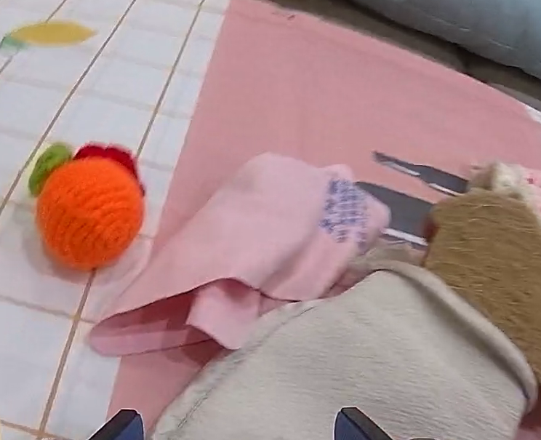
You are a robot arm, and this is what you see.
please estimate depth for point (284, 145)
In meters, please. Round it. Looks like 0.31 m.
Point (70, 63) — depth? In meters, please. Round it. About 0.30 m.
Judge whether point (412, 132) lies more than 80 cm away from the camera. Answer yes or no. no
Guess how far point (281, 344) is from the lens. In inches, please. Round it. Depth: 8 in.
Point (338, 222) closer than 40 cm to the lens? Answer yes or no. yes
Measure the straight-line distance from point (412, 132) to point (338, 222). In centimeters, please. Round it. About 14 cm apart.
